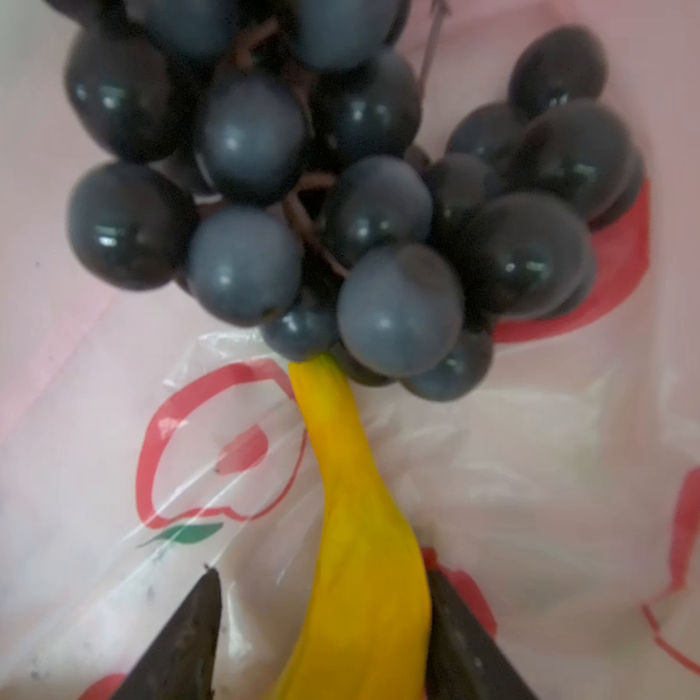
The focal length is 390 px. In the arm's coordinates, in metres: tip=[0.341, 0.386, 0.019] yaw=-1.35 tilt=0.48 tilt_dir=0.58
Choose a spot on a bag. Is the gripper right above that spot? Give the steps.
Bag: pixel (643, 499)
Where the gripper would land: (322, 589)
Error right in the picture ≈ 0.073 m
Error up in the picture ≈ 0.024 m
Picture right, in the arm's axes = (cos(yaw), sin(yaw)) = (cos(-1.35), sin(-1.35)) = (0.219, -0.976)
Picture up, in the arm's axes = (-sin(yaw), cos(yaw)) = (0.976, 0.219)
Move = error right * picture right + error up * picture up = 0.073 * (0.219, -0.976) + 0.024 * (0.976, 0.219) = (0.039, -0.066) m
Target = tip + move = (0.341, 0.386) + (0.039, -0.066) = (0.380, 0.320) m
Length of the move = sqrt(0.039^2 + (-0.066)^2) = 0.077 m
Lined up (within 0.02 m)? 0.077 >= 0.02, so no
